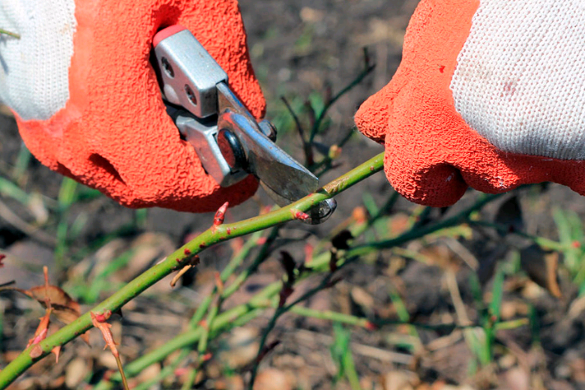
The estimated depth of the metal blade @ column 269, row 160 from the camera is 14.5 inches.
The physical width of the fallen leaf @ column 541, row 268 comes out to 0.8 inches.
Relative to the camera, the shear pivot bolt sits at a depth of 15.1 inches.
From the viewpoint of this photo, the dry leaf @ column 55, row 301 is 16.5 inches away.
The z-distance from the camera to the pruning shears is 15.3 inches.
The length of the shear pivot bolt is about 0.7 inches.
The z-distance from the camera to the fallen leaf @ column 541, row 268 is 19.7 inches.
